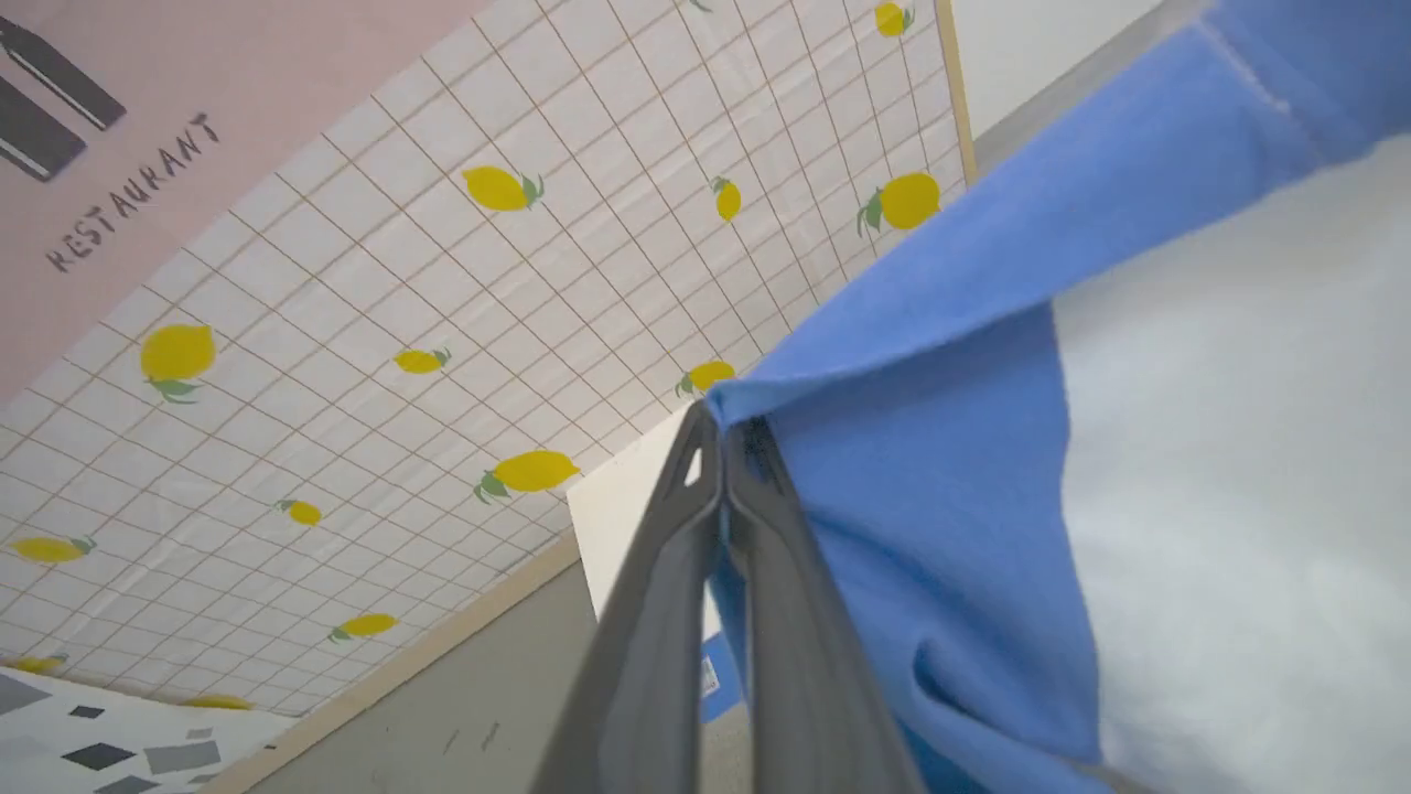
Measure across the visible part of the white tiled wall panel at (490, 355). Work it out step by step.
Physical span ≈ 47.2 cm
Edge pixels: (309, 143), (589, 471)
Span in the image = sqrt((589 - 309)^2 + (471 - 143)^2) = 431 px
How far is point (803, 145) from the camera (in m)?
0.588
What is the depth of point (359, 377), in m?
0.549
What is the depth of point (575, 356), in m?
0.634
